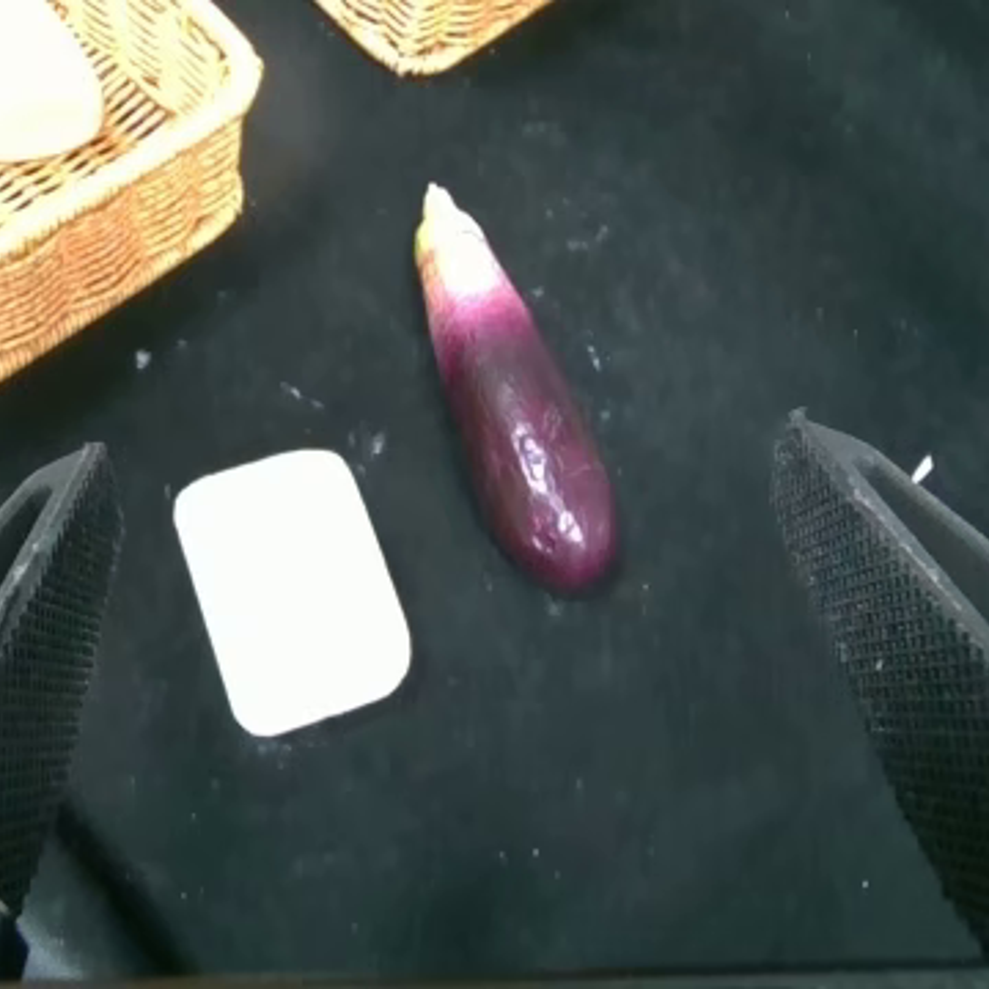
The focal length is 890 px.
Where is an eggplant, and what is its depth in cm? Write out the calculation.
Location: (539, 476)
Opposite edges: (451, 411), (558, 368)
Size in the image = sqrt((558 - 451)**2 + (411 - 368)**2) = 115 px
Actual size ~ 4.1 cm
Depth = focal length * actual size / size in the image = 890 * 4.1 / 115 = 31.7 cm
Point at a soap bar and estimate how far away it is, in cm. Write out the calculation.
Location: (300, 608)
Opposite edges: (256, 466), (334, 715)
Size in the image = sqrt((334 - 256)**2 + (715 - 466)**2) = 261 px
Actual size ~ 8.4 cm
Depth = focal length * actual size / size in the image = 890 * 8.4 / 261 = 28.6 cm
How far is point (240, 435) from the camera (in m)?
0.318
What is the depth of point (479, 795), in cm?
28.9
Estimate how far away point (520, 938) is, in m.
0.275
